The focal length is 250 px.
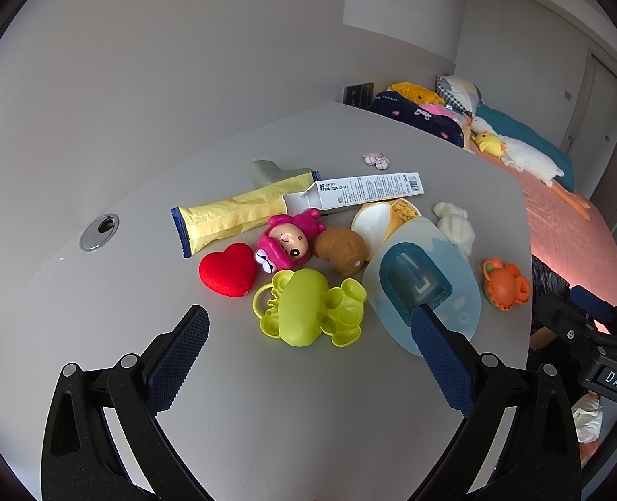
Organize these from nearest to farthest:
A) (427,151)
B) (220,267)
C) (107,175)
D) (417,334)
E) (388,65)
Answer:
1. (417,334)
2. (220,267)
3. (107,175)
4. (427,151)
5. (388,65)

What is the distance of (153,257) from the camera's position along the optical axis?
0.205 m

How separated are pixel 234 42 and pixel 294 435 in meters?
0.455

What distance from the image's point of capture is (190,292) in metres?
0.186

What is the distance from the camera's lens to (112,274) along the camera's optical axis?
7.39 inches

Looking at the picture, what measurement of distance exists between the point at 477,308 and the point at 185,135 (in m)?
0.390

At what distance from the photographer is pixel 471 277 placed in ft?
0.418

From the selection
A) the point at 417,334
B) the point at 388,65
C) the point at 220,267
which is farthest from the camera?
the point at 388,65

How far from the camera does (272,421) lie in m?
0.128

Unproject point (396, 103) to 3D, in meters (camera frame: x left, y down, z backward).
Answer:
(-0.242, -0.403, -0.566)

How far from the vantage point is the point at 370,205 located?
0.203 metres

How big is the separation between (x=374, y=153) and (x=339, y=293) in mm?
276

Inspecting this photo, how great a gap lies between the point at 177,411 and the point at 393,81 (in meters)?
1.058

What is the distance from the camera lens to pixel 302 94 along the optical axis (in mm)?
446

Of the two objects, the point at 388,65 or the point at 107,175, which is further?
the point at 388,65

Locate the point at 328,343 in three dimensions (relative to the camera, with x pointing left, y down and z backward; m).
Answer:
(-0.014, 0.066, -0.167)

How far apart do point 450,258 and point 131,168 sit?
36.5 centimetres

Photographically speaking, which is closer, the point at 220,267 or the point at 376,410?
the point at 376,410

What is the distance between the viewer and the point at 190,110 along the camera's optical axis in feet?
0.927

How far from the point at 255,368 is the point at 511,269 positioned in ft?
0.838

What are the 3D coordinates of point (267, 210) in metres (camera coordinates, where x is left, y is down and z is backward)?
(0.037, -0.035, -0.218)

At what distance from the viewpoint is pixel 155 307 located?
6.82 inches

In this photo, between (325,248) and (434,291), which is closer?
(434,291)
